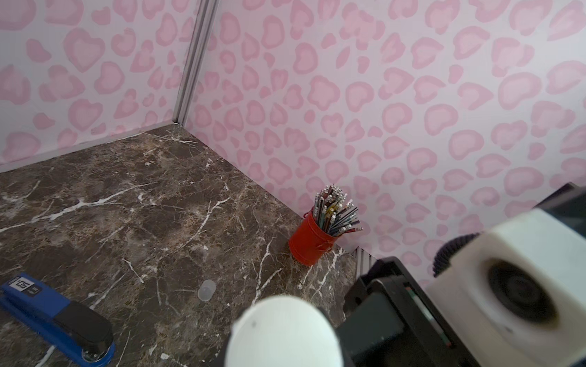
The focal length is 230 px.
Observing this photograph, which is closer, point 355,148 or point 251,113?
point 355,148

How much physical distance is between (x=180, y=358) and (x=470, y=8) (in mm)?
805

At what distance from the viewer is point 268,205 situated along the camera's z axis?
689mm

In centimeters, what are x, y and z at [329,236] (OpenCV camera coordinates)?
(8.2, 11.3, 54.0)

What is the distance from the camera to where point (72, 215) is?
387mm

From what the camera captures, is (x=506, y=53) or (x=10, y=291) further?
(x=506, y=53)

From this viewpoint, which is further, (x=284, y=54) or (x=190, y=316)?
(x=284, y=54)

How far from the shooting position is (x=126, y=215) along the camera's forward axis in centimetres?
44.0

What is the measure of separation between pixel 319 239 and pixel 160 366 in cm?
35.8

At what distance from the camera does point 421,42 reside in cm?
55.3

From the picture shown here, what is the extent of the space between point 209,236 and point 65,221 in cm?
24.4

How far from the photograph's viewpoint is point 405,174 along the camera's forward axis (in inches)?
26.25

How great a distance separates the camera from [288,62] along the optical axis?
0.644 m

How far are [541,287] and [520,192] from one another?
0.718 metres

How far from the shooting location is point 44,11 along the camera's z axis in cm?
35.0

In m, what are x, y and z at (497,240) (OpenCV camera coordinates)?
(0.063, 0.017, 0.076)

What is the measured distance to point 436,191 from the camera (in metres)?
0.660

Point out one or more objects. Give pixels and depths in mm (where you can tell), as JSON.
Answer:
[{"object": "blue stapler", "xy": [59, 322], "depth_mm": 255}, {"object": "small clear cap", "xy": [207, 289]}]
